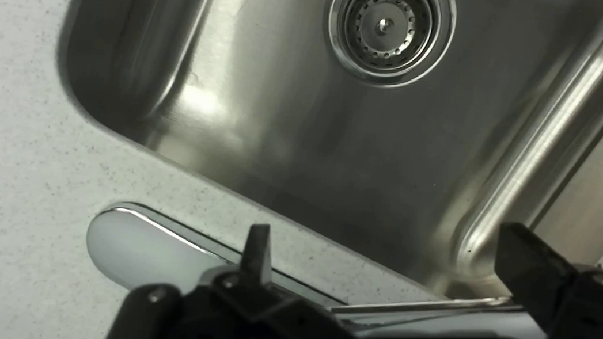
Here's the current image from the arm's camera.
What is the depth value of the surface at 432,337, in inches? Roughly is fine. Its depth is about 4 in.
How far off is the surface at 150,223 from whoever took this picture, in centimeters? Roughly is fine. Approximately 28 cm.
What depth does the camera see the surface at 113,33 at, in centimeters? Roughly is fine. 34 cm from the camera.
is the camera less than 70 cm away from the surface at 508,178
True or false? true
